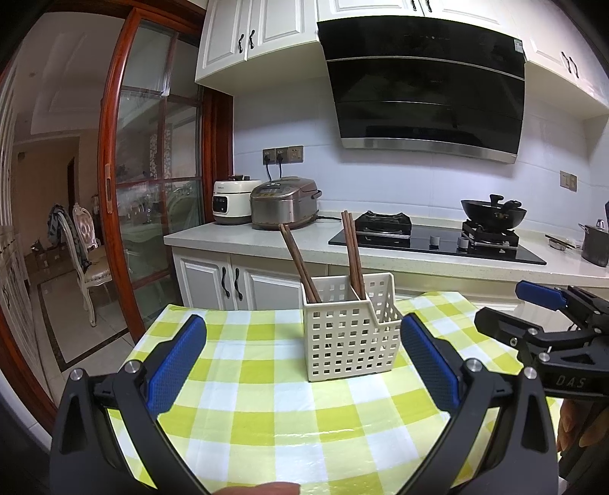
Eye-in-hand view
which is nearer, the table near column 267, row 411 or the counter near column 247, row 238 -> the table
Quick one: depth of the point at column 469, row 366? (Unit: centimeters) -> 6.1 cm
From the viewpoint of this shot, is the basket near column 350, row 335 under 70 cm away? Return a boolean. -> true
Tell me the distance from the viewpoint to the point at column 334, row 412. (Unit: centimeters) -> 26.7 cm
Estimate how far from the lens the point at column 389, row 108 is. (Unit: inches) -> 32.9 in
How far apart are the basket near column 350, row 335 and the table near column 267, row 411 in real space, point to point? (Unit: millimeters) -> 162 mm
